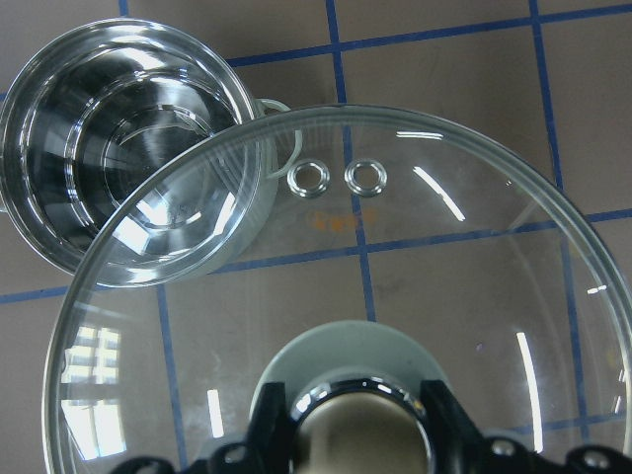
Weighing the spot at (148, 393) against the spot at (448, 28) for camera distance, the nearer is the spot at (148, 393).
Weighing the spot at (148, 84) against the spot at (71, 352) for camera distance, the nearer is the spot at (71, 352).
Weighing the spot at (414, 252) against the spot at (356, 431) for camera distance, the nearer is the spot at (356, 431).
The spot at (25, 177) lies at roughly 420 mm from the camera.
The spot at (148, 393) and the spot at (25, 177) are 308 mm apart.
